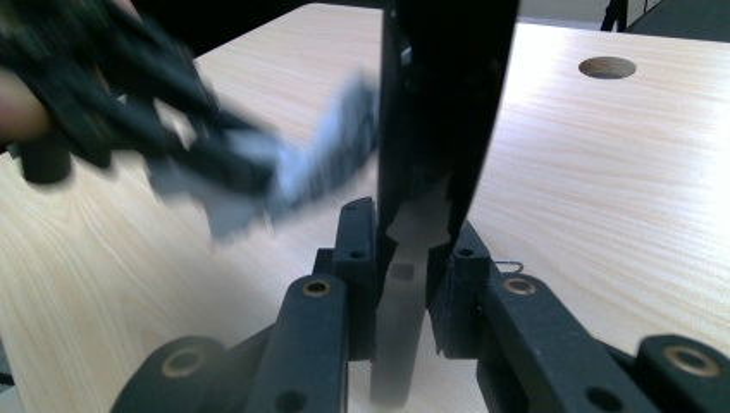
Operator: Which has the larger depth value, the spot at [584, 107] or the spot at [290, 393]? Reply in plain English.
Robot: Depth comparison of the spot at [584, 107] and the spot at [290, 393]: the farther is the spot at [584, 107].
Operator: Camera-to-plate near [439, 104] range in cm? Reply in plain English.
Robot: From the lens, the plate near [439, 104] is about 5.2 centimetres away.
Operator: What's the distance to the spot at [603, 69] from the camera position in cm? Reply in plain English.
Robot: The camera is separated from the spot at [603, 69] by 38.0 centimetres.
